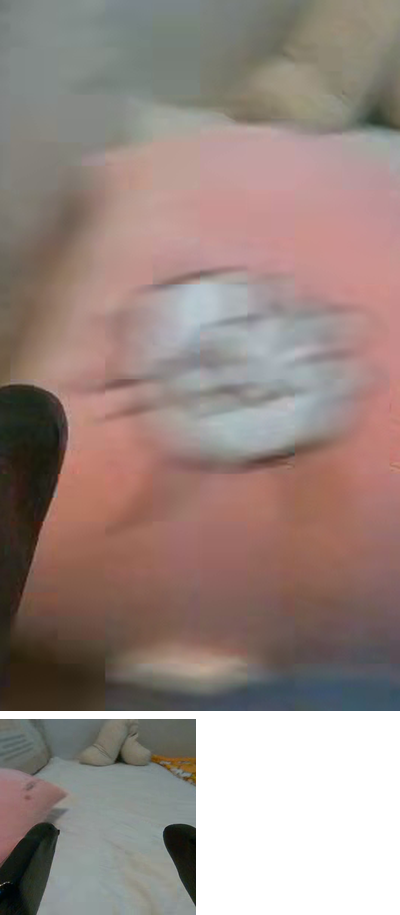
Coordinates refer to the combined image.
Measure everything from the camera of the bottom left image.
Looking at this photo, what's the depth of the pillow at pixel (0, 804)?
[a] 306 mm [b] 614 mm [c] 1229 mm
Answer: a
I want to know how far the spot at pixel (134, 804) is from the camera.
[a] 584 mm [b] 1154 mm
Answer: a
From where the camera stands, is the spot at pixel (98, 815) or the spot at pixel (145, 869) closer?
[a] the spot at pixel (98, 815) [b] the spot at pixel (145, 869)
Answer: b
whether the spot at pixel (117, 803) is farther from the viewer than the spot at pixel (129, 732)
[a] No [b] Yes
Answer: a
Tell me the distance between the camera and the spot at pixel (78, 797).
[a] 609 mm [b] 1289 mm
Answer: a
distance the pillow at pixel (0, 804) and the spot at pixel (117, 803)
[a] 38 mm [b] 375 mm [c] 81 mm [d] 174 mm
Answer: b
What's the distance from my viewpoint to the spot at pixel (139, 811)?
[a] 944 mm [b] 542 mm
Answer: b
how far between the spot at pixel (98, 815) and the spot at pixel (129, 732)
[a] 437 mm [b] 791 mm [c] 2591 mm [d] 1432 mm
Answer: b
